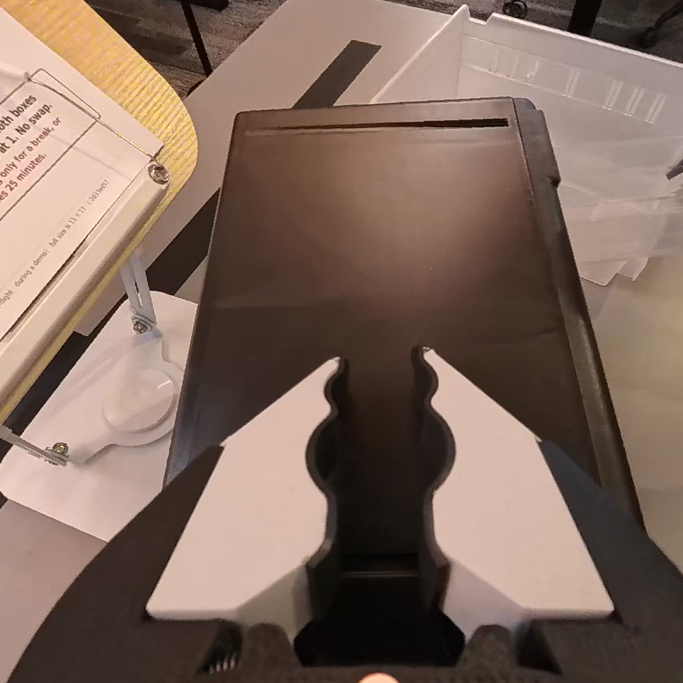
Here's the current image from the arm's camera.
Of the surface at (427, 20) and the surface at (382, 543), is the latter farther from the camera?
no
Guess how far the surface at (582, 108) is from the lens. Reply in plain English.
The surface at (582, 108) appears at a camera distance of 51.5 centimetres.
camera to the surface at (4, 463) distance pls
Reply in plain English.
The distance from the camera to the surface at (4, 463) is 38.8 centimetres.
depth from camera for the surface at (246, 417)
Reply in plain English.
As far as I can tell, the surface at (246, 417) is 15.6 centimetres from the camera.
